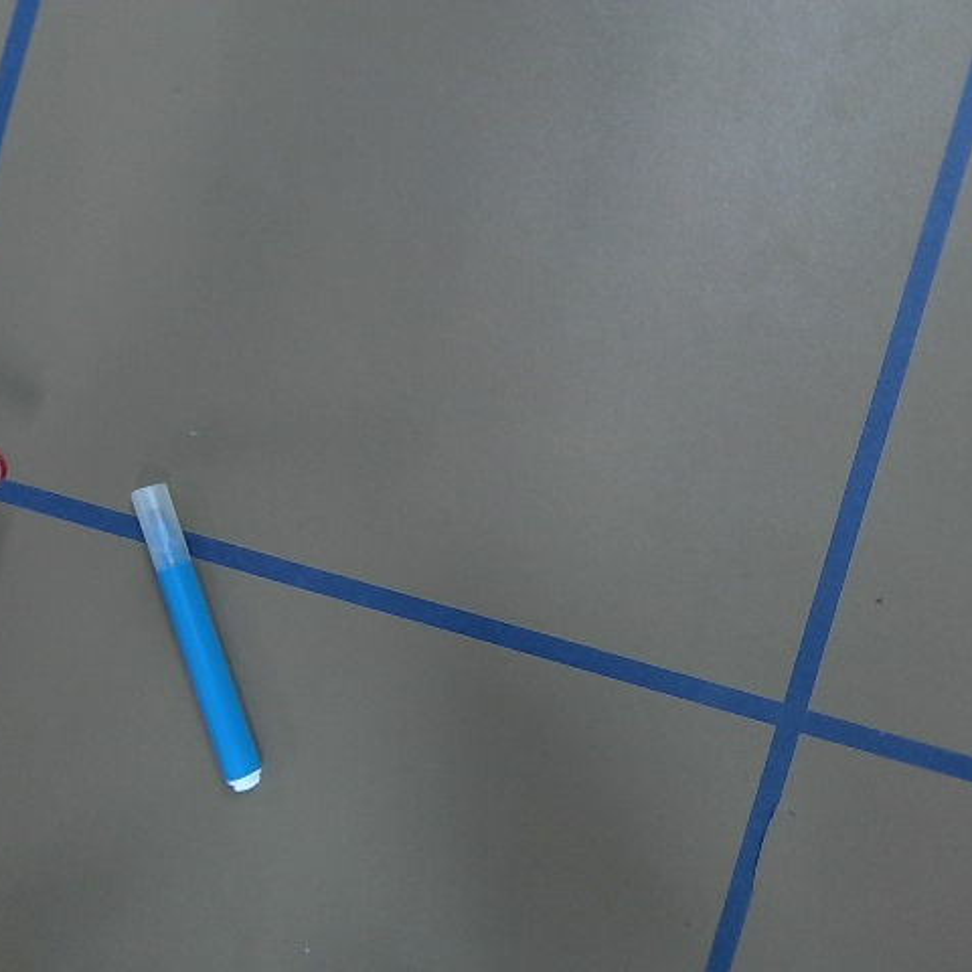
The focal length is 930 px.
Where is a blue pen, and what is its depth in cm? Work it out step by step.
Location: (152, 501)
Opposite edges: (147, 486), (249, 789)
Size in pixels = sqrt((249 - 147)^2 + (789 - 486)^2) = 320 px
Actual size: about 13.4 cm
Distance = focal length * actual size / size in pixels = 930 * 13.4 / 320 = 38.9 cm
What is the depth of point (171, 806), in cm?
40.3
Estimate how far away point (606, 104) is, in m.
0.397
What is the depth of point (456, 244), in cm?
39.9
